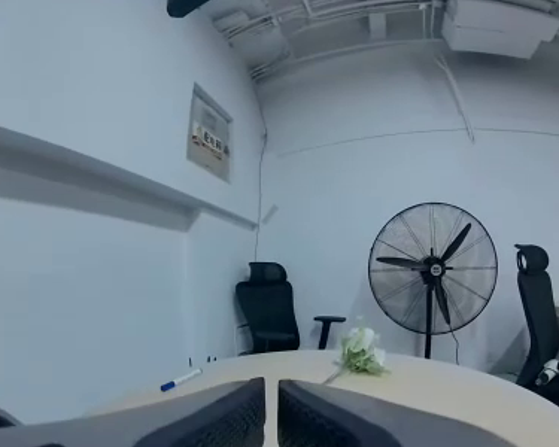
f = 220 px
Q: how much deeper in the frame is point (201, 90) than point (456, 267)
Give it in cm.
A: 25 centimeters
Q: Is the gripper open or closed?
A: The gripper is nearly closed, with just a narrow gap between its fingers.
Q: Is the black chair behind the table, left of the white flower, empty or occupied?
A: empty
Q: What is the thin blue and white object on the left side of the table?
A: a marker pen
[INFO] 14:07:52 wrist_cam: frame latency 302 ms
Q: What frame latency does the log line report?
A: 302 ms
